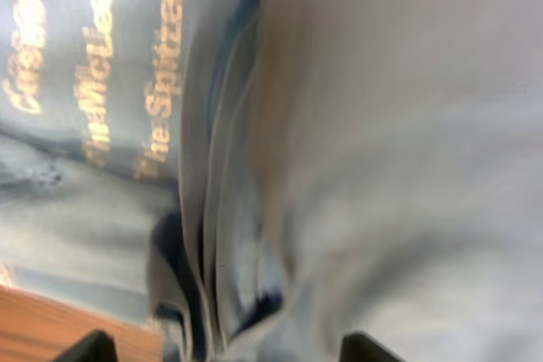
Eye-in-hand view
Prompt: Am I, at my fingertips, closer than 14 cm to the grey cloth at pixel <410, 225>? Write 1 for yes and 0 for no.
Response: 1

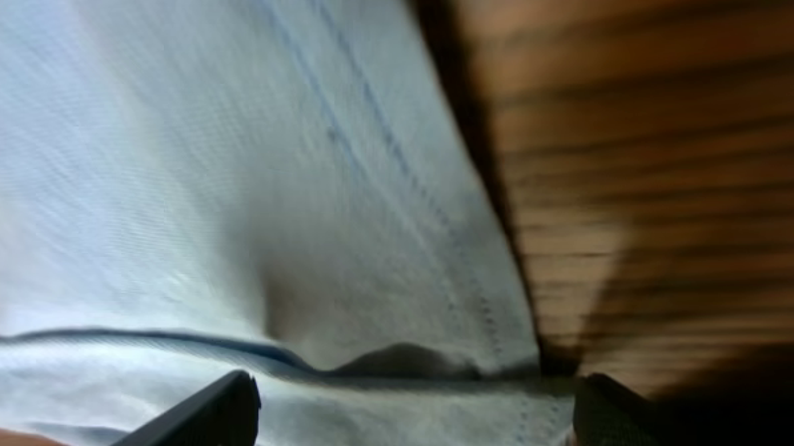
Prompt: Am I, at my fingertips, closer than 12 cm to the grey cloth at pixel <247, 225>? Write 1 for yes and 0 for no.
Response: 1

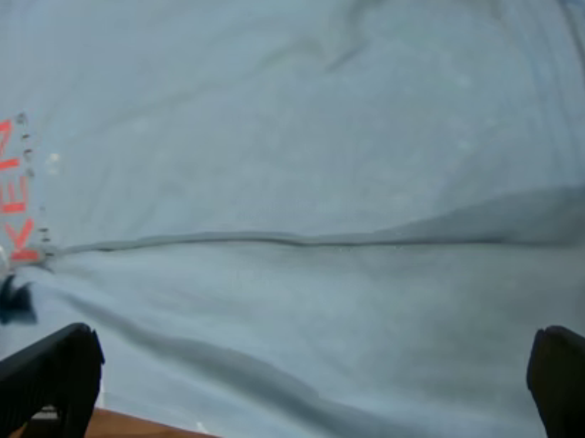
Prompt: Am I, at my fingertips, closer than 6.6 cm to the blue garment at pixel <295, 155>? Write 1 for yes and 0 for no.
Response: 0

